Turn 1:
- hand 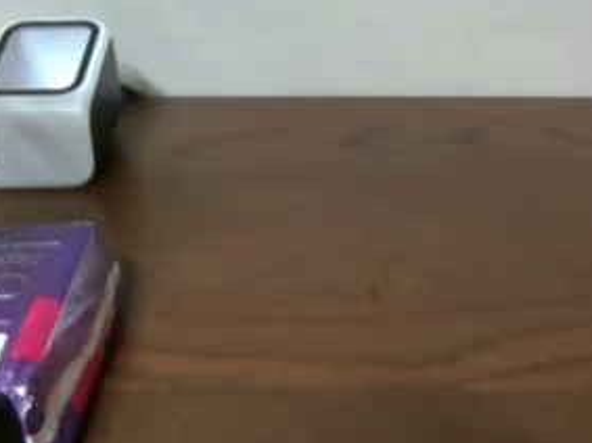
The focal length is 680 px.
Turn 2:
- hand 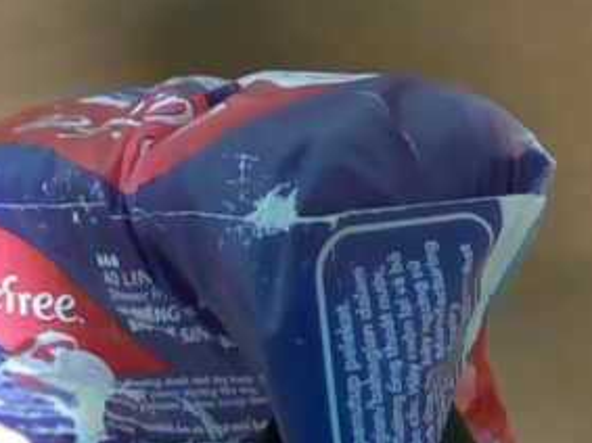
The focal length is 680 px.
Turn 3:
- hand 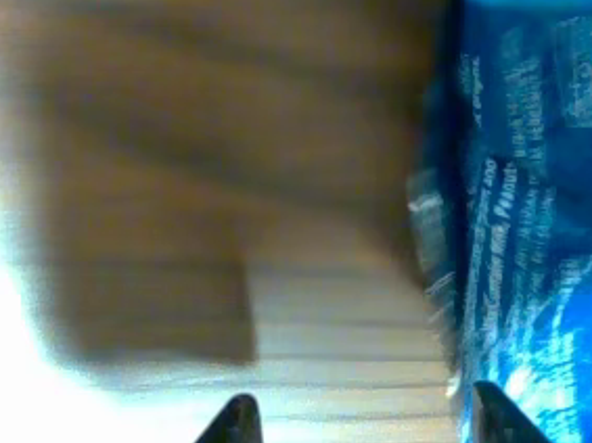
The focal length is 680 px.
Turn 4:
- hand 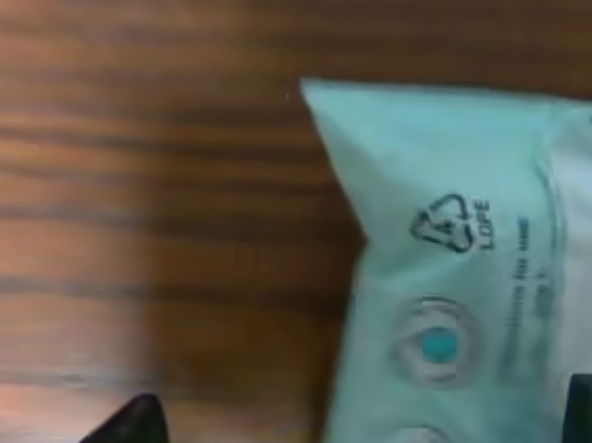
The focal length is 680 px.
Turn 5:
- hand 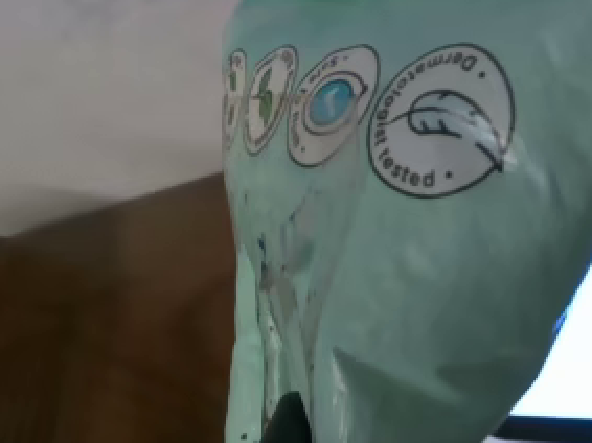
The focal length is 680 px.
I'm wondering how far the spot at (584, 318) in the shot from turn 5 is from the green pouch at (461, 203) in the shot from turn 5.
My estimate is 0.087 metres.

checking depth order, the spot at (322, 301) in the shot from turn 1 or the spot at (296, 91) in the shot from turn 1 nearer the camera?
The nearer one is the spot at (322, 301) in the shot from turn 1.

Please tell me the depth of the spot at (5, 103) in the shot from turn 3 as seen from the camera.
Roughly 0.095 metres.

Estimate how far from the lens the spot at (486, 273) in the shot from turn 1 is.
It's roughly 0.386 metres from the lens.

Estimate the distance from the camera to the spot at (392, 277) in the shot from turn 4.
About 0.114 metres from the camera.

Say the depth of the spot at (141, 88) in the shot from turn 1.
I'd estimate 0.606 metres.

